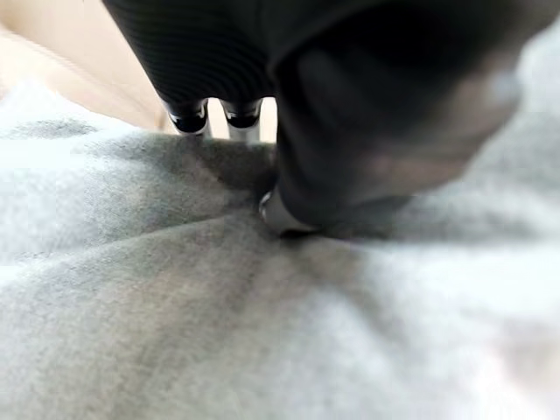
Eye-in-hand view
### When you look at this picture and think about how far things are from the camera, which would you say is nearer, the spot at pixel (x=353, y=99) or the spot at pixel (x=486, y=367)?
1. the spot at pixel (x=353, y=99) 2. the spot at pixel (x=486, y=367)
1

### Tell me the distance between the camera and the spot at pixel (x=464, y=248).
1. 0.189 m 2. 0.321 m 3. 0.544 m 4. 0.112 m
4

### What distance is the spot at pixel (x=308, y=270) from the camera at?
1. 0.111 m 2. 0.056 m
1

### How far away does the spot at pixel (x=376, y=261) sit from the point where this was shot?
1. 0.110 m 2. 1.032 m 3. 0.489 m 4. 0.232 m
1

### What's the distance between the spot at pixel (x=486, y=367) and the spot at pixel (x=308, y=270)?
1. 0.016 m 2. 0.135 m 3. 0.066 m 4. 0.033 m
3

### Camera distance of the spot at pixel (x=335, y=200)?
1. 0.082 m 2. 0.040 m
1

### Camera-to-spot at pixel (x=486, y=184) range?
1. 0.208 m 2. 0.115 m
2

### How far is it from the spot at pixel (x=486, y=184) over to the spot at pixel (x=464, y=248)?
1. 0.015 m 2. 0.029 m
2

